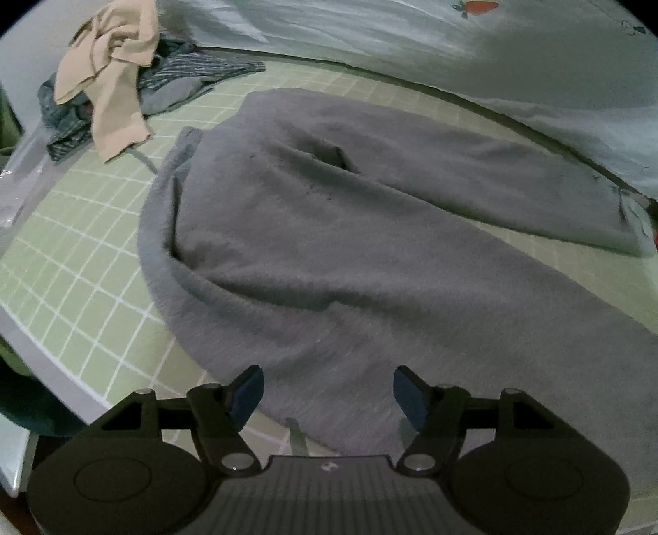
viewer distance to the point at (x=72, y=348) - 21 cm
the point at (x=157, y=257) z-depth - 25 cm
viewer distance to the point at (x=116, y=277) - 25 cm
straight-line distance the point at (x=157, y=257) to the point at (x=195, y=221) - 5 cm
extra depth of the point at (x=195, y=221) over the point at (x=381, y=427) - 6 cm
